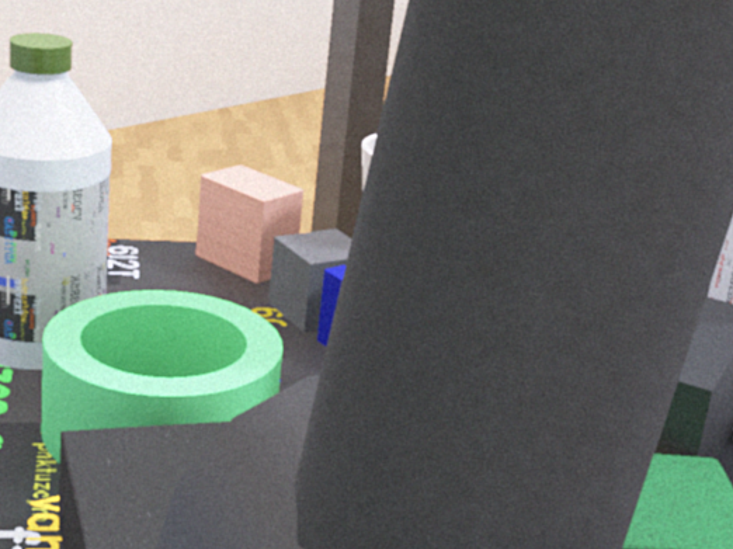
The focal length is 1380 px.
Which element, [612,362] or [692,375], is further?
[692,375]

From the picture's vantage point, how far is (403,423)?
22.3cm

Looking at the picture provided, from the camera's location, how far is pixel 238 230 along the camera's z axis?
81.8 centimetres

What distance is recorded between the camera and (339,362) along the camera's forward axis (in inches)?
9.27

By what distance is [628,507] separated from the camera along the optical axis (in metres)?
0.237

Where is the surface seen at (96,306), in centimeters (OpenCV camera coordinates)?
(-12.8, 1.5, 65.2)

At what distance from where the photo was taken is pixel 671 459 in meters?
0.603

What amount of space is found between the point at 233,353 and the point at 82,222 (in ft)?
0.327

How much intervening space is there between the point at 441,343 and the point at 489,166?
0.029 meters

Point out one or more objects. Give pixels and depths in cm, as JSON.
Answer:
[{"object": "bottle", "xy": [34, 204], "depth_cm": 65.5}, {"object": "block", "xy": [245, 219], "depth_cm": 81.2}]

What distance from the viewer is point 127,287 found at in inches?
31.22

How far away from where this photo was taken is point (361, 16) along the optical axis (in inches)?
77.47

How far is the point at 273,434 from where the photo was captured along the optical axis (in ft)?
0.889

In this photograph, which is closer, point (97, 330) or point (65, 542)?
point (65, 542)

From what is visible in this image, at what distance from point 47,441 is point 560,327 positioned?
448 mm

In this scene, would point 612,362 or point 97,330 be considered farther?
point 97,330

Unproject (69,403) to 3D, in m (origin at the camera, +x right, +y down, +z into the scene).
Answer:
(-0.129, 0.056, 0.594)
